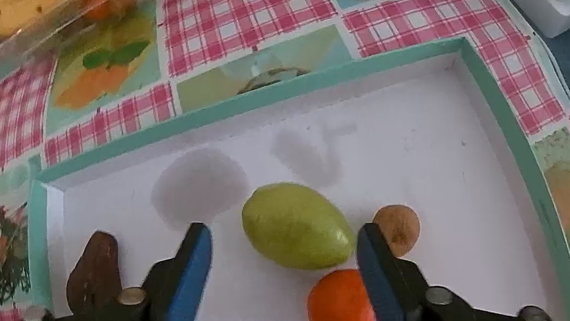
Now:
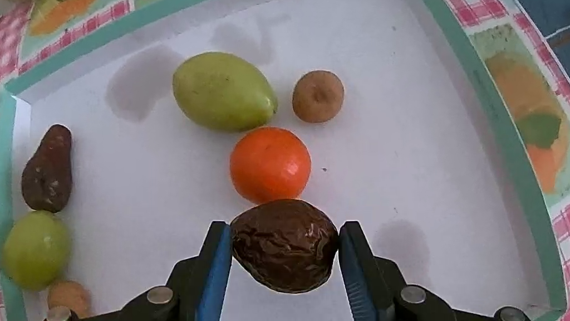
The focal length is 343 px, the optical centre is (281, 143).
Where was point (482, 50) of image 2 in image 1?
[542, 162]
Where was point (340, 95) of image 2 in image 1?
[416, 232]
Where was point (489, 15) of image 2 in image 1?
[548, 119]
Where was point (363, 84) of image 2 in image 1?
[433, 210]
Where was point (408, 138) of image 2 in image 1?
[472, 264]
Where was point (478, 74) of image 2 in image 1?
[544, 204]
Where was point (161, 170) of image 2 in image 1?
[224, 292]
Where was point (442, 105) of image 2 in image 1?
[504, 227]
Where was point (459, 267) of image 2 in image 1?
out of view
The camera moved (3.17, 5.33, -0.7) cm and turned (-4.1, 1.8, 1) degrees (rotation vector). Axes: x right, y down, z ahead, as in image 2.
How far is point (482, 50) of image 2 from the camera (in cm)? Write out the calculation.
Match in image 1: (542, 162)
Lens distortion: too large to triangulate
Depth ≈ 17.8 cm
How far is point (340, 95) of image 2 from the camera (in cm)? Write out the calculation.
Match in image 1: (416, 232)
Lens distortion: too large to triangulate
Depth ≈ 16.0 cm
